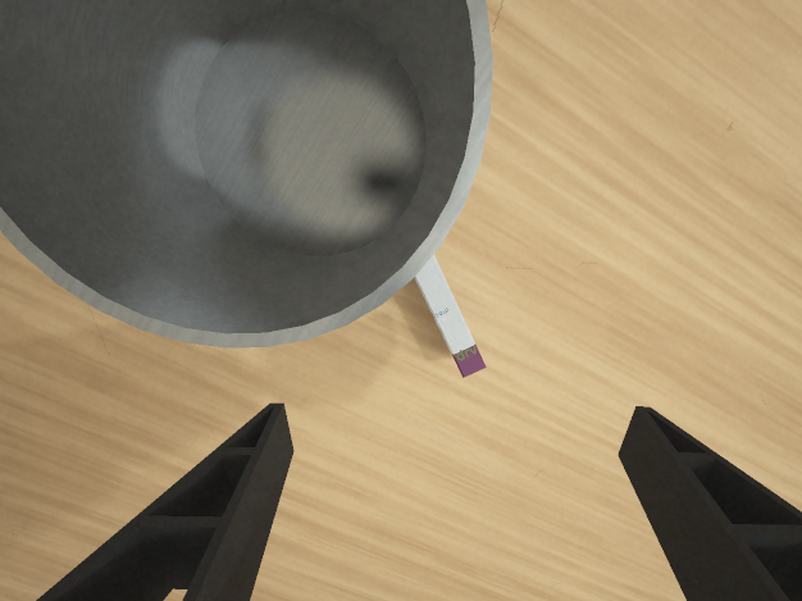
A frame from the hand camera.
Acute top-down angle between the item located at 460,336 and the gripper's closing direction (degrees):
64
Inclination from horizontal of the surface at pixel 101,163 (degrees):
90
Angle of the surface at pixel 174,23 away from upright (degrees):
0
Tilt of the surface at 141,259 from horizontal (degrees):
90
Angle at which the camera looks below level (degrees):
74
